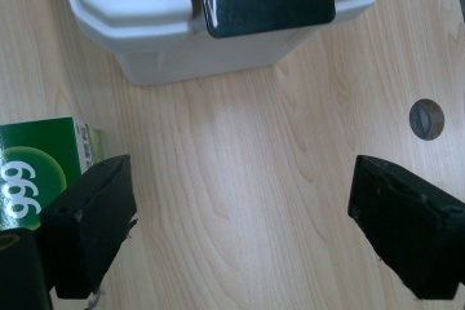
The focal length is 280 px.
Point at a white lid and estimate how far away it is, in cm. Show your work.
Pixel: (131, 25)
Endpoints: (82, 26), (189, 26)
Apparent size = 189 - 82 = 107 px
Physical size ≈ 5.3 cm
Depth = focal length × physical size / apparent size = 280 × 5.3 / 107 = 13.9 cm
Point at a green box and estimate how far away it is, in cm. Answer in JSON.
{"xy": [17, 162], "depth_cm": 17.7}
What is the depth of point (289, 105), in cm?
29.5
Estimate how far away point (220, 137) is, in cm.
27.9
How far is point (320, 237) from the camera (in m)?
0.295
